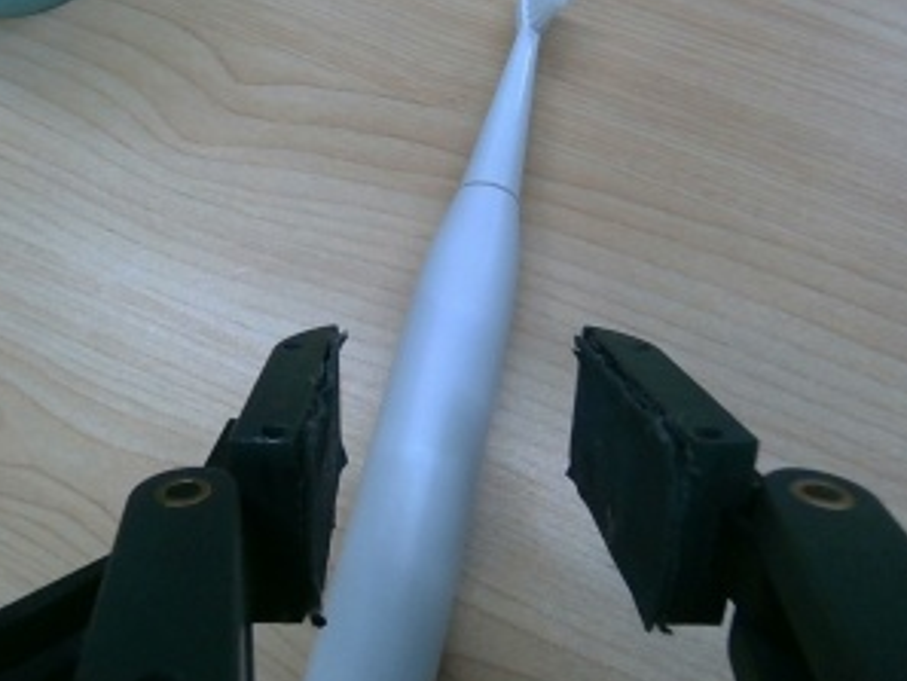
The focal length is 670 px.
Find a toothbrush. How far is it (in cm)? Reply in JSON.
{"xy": [377, 648], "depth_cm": 12.8}
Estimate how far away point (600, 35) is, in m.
0.198
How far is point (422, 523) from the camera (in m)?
0.136
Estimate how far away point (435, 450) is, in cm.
14.1
